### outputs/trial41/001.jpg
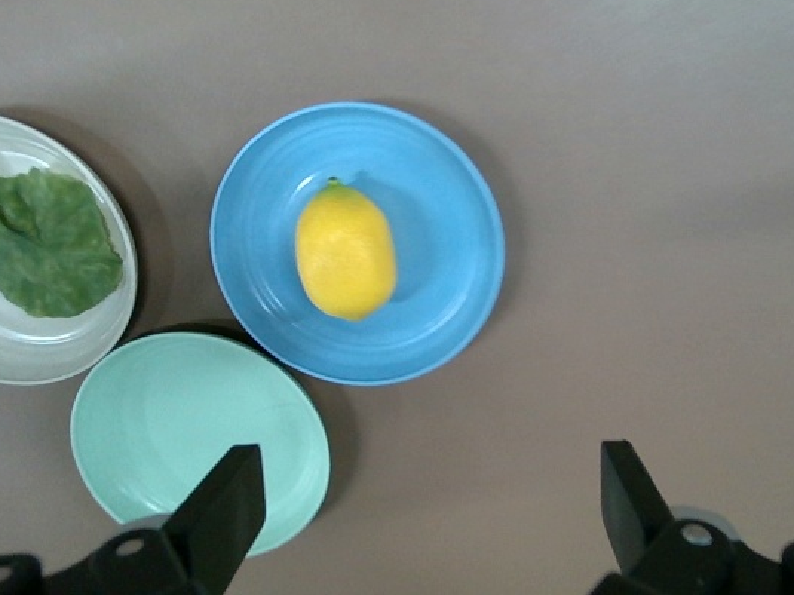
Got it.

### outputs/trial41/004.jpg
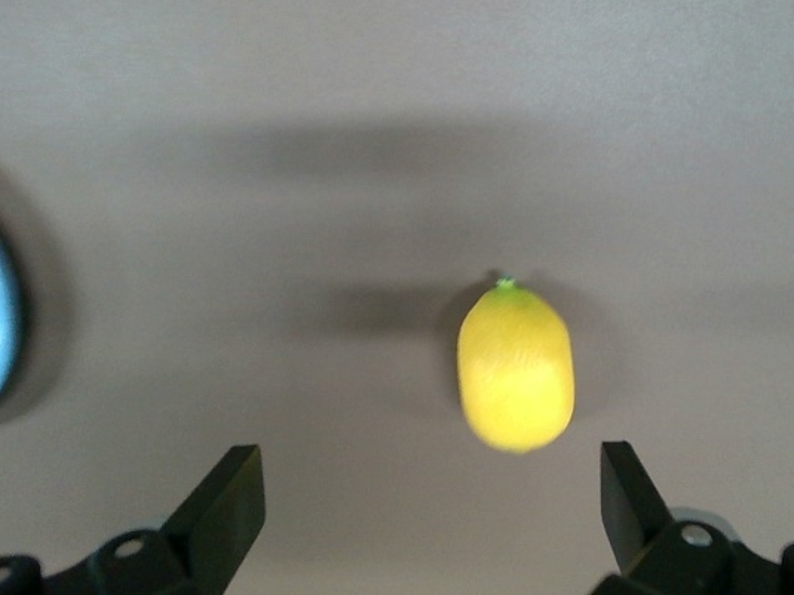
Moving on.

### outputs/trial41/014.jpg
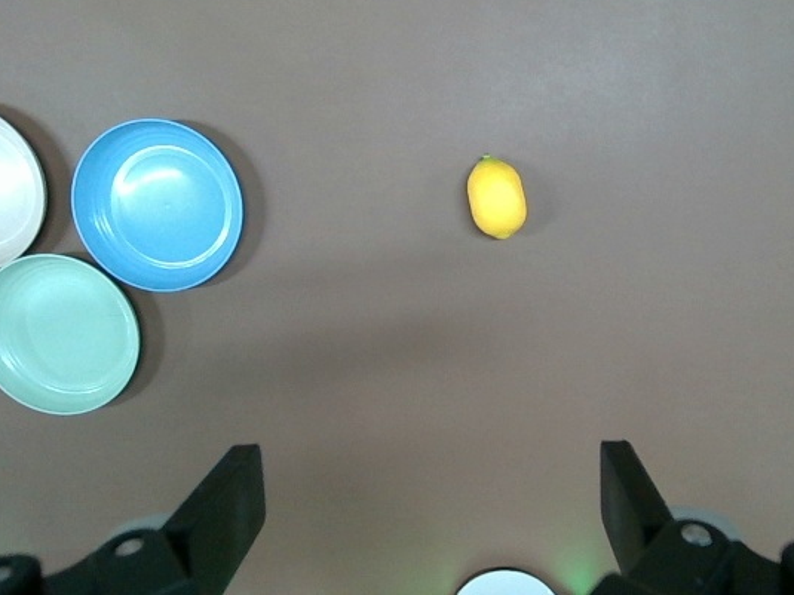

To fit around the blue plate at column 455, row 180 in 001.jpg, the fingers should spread 19 centimeters.
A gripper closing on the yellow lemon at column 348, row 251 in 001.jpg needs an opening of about 6 centimeters.
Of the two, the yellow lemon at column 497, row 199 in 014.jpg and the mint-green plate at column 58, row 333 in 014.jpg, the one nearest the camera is the yellow lemon.
